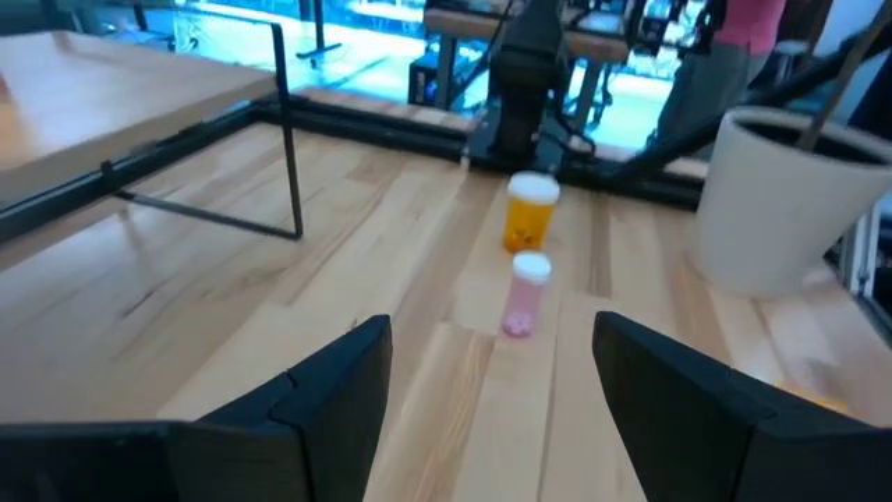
### Seen from the wrist camera, if the gripper carried a box over to the small pink bottle @ (531,262), which way would the gripper move, left or right? Answer in JSON.
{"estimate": "right"}

### Which side, left or right, should the arm veer to deliberately nudge the white pot @ (788,195)? Answer in JSON.
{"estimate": "right"}

